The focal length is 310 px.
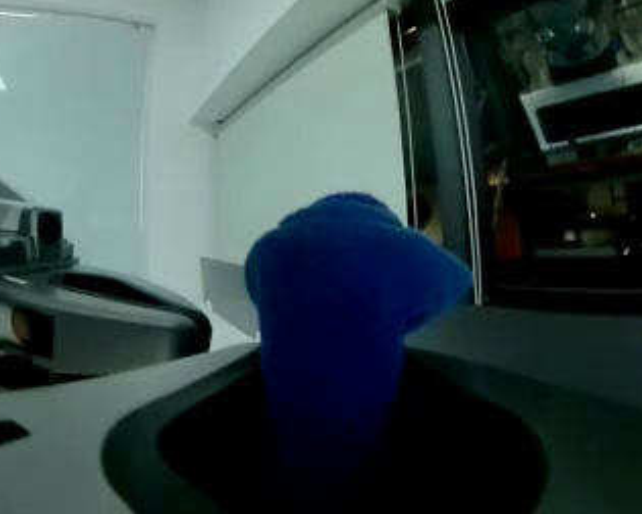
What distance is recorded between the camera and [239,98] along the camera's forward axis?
1.325 m

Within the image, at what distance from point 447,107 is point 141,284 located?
0.732 meters

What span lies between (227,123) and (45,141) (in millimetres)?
959

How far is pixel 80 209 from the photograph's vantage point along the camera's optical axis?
131.1 centimetres

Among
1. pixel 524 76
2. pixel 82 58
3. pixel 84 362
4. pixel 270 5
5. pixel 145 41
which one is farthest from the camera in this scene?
pixel 145 41

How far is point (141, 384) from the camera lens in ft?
0.241

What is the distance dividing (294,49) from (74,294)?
43.29 inches

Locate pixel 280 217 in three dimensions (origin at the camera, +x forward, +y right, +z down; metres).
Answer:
(1.139, -0.153, -0.146)

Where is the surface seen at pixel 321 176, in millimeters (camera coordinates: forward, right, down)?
(927, 0, -248)

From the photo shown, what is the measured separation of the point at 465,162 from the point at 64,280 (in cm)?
66.7

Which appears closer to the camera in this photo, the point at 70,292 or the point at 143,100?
the point at 70,292

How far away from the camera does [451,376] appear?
0.080 metres

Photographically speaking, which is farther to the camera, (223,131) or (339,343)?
(223,131)

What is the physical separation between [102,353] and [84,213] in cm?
164.5

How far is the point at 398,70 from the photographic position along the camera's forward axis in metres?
0.666

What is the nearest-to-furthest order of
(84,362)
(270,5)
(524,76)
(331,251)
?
(331,251) < (84,362) < (524,76) < (270,5)

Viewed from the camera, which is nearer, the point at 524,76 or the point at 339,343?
the point at 339,343

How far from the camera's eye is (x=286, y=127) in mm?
1057

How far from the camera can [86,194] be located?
4.324ft

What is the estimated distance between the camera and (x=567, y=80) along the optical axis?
643mm

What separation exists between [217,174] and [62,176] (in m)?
0.826

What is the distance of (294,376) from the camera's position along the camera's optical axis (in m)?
0.084

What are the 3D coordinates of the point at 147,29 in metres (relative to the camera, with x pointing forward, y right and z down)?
(1.327, -1.032, -1.265)
